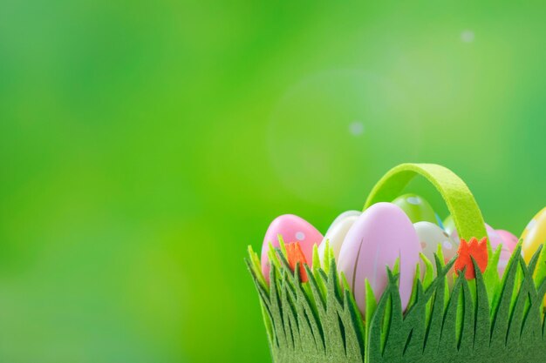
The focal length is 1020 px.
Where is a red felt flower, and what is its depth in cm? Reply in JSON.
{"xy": [472, 252], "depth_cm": 51.3}
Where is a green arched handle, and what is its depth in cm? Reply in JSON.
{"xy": [443, 185], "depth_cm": 54.4}
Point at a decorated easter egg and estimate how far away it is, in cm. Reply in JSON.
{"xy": [379, 252], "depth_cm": 50.8}
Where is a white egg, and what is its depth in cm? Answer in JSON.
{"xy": [337, 233], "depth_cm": 55.7}
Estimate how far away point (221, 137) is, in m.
0.754
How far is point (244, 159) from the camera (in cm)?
75.6
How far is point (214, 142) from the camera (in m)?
0.752
